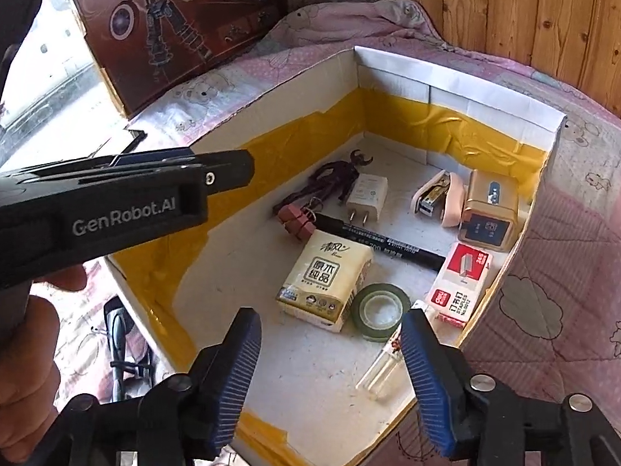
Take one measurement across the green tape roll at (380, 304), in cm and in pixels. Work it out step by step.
Real size: about 4.8 cm
Edge pixels: (361, 334), (393, 284)
Apparent size = sqrt((393 - 361)^2 + (334 - 284)^2) = 59 px
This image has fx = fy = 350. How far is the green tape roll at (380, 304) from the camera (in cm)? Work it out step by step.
Distance from the camera = focal length * real size / apparent size = 350 * 4.8 / 59 = 28.5 cm
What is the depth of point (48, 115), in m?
3.01
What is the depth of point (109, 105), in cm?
64.4
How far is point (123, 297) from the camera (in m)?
0.17
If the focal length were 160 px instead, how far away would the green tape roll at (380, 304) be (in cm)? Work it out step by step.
Distance from the camera = focal length * real size / apparent size = 160 * 4.8 / 59 = 13.0 cm
